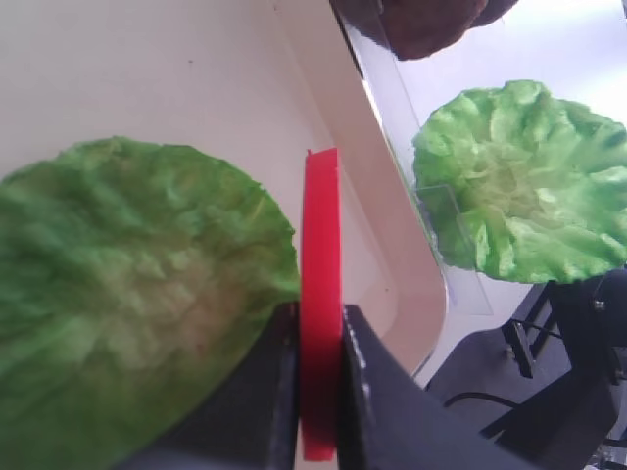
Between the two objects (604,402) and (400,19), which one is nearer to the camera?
(400,19)

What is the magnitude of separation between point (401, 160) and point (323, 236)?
5.31 inches

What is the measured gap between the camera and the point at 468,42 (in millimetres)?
312

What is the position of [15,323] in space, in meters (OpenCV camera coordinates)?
(-0.079, 0.029, 0.127)

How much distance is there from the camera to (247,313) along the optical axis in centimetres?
17.0

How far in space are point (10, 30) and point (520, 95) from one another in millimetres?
201

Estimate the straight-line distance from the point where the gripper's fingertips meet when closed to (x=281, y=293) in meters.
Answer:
0.060

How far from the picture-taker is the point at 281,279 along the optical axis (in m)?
0.180

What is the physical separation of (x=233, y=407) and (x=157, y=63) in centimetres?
14.0

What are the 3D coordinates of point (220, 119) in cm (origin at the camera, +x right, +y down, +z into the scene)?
(-3.7, -3.7, 19.0)

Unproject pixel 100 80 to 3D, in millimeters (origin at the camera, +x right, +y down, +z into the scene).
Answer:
(-72, -45, 163)

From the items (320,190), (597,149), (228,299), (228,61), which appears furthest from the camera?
(597,149)

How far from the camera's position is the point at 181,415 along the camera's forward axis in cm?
15.4

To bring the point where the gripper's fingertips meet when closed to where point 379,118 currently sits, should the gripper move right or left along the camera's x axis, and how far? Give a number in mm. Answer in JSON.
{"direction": "right", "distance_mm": 28}

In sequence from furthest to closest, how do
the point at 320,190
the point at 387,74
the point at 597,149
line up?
the point at 387,74
the point at 597,149
the point at 320,190

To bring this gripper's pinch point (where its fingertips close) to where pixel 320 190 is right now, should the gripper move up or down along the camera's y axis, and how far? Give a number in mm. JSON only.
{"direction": "up", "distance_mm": 33}

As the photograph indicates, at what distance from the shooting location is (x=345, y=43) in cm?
20.2

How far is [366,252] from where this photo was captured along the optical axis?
0.239 meters

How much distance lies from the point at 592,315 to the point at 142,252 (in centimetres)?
37.5

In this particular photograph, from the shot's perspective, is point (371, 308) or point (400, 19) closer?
point (400, 19)

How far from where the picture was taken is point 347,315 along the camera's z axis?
108 mm

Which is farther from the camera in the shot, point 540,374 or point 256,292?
point 540,374

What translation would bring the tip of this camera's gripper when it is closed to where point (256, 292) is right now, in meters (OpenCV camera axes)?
(-0.022, 0.001, 0.052)

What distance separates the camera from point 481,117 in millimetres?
238

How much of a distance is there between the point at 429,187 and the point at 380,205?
0.120ft

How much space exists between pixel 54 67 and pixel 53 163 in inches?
1.59

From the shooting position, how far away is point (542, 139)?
225 mm
